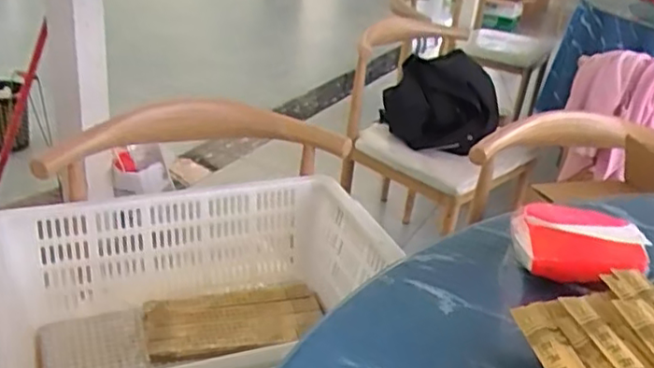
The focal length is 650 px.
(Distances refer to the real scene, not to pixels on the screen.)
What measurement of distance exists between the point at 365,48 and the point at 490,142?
2.238 ft

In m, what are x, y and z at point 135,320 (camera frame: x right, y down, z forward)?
(-0.299, 0.213, 1.009)

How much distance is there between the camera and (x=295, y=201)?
1.091 m

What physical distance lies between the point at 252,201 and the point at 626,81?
1.007 metres

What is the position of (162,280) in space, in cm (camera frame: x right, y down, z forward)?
(-27.3, 16.0, 107.2)

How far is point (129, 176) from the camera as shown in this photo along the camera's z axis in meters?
2.038

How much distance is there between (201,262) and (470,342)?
62.8 centimetres

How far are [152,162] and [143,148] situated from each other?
0.079 m

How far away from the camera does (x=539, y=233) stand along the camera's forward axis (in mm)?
642

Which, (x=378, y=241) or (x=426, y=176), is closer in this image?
(x=378, y=241)

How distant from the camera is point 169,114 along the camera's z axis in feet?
3.480

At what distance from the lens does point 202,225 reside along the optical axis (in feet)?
3.477

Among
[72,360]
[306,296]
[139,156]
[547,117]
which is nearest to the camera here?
[72,360]

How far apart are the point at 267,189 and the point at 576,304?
617 millimetres

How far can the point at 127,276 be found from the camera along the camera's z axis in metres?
1.056

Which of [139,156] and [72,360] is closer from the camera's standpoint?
[72,360]

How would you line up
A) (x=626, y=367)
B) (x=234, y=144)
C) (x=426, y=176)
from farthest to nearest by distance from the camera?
(x=234, y=144) → (x=426, y=176) → (x=626, y=367)

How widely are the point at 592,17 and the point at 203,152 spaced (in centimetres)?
164.3

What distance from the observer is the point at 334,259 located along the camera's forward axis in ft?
3.786

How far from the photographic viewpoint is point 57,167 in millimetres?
972

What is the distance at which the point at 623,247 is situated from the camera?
611mm

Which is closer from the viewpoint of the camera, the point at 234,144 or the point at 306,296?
the point at 306,296

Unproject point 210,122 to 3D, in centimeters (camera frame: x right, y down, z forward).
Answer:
(-20.1, -10.6, 111.6)
